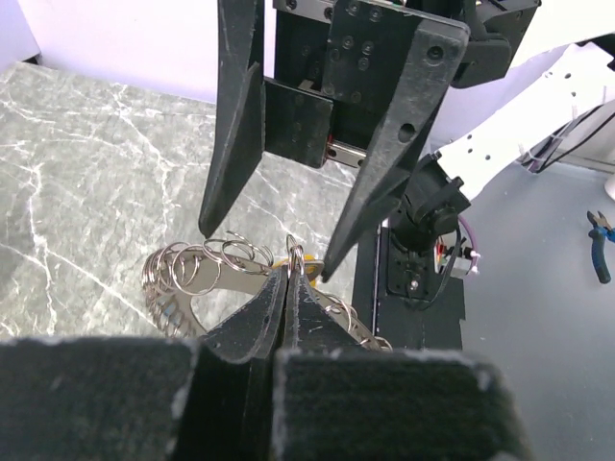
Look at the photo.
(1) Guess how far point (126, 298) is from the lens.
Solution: 47.1 centimeters
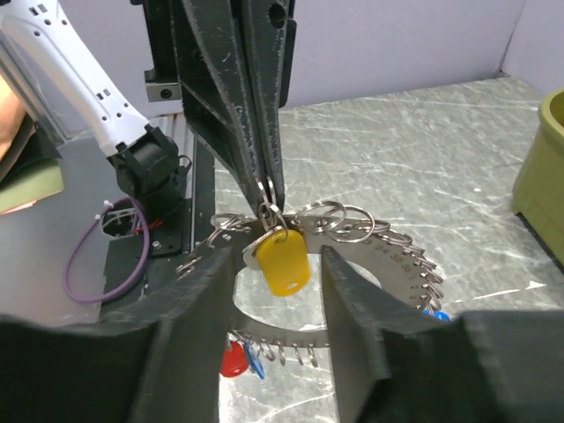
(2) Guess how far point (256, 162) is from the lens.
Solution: 14.4 centimeters
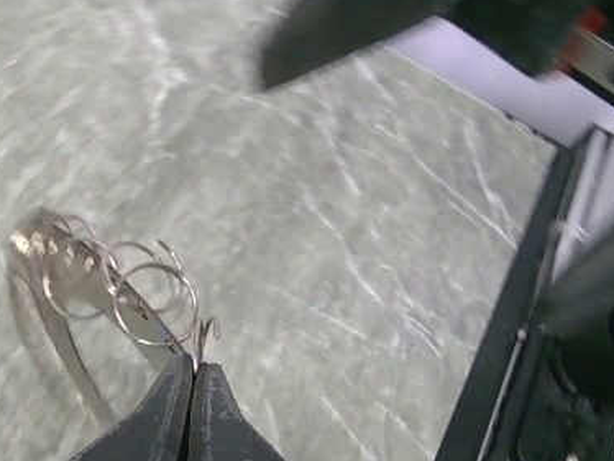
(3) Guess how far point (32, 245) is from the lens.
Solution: 41.9 centimeters
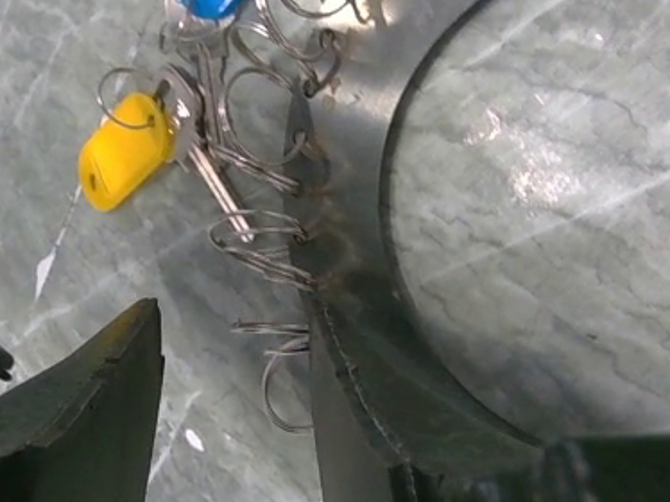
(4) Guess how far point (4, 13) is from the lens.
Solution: 23.2 centimeters
